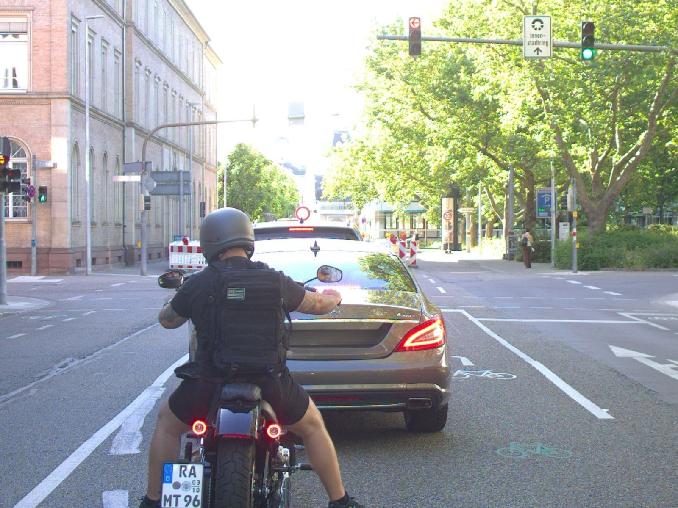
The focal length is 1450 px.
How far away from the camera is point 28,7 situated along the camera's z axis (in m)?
48.3

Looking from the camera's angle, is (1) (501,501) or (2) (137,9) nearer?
(1) (501,501)

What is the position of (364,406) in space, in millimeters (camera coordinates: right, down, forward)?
(172, 1010, 9672)

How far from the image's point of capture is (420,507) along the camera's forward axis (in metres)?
8.02

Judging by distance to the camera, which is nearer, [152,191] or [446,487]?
[446,487]

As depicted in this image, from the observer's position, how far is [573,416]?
11842 mm

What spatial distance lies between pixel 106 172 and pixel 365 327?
148ft

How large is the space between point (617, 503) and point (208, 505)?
292cm

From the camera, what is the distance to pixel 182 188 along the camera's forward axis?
64.8 metres

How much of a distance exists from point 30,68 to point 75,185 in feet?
26.5

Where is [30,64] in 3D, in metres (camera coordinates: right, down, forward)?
(-11.54, -7.06, 54.39)

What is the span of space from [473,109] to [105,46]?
22674 millimetres

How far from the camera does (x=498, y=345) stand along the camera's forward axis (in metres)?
19.0

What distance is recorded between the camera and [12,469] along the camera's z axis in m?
9.38

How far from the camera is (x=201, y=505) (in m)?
6.37

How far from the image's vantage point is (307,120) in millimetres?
51999

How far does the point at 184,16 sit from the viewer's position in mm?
74827

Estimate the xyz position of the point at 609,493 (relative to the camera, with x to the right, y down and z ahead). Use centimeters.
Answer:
(159, 139, 849)

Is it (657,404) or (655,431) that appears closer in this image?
(655,431)

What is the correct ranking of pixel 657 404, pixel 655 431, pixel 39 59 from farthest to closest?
pixel 39 59, pixel 657 404, pixel 655 431

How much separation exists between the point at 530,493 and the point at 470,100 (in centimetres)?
6293

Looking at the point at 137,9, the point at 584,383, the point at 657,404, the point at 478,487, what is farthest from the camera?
the point at 137,9

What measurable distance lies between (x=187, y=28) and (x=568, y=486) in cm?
6971
